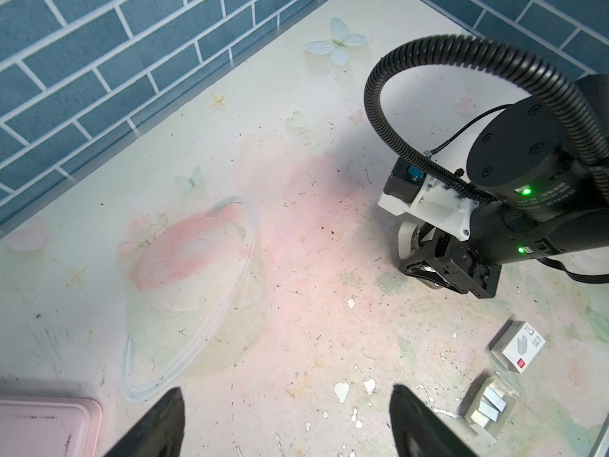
Suppose the wrist-camera picture is spun 180 degrees. Of the staples near (x=493, y=399) or the white stapler near (x=408, y=237), which ends up closer to the image's top?

The staples.

If the items were listed from top to bottom as they appear in the image, would the white stapler near (x=408, y=237) come before the staples near (x=493, y=399)?

Yes.

I want to add a text label beside the staples near (x=493, y=399) on its side away from the gripper. Should it go to the left or right of the staples near (x=493, y=399)?

Right.

